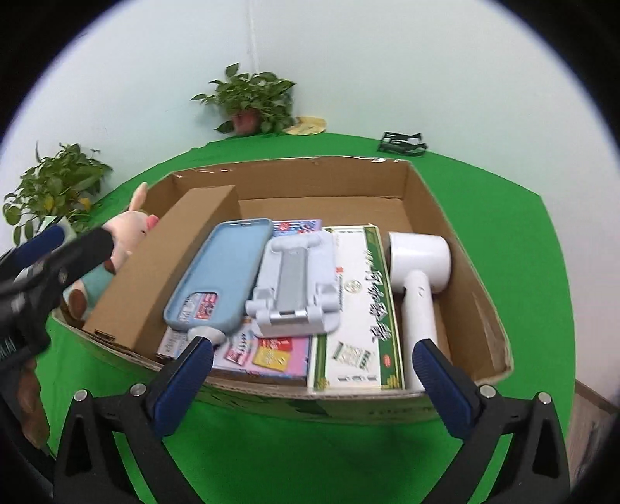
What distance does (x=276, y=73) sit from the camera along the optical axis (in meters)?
0.860

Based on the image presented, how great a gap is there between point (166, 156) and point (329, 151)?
0.760 meters

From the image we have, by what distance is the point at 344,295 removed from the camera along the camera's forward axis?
0.187 meters

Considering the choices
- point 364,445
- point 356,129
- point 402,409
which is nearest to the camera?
point 402,409

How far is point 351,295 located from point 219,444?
16.0 cm

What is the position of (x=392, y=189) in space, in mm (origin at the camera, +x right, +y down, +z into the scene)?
(136, -137, 372)

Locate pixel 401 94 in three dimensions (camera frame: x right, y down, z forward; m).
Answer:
(0.314, -0.617, 0.630)

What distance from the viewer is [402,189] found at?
367mm

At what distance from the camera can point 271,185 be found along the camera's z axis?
0.398m

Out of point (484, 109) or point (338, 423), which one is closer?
point (338, 423)

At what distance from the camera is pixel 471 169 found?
581 mm

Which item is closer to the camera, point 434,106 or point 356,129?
point 434,106

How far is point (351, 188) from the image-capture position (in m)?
0.384

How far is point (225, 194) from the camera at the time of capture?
297mm

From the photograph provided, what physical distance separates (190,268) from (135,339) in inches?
3.69

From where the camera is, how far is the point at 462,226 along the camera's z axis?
340 millimetres

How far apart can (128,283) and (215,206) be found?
142 millimetres

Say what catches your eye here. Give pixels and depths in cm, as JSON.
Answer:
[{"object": "brown corrugated cardboard box", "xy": [460, 284], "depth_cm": 17.3}, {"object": "cardboard divider", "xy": [167, 268], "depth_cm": 19.5}]
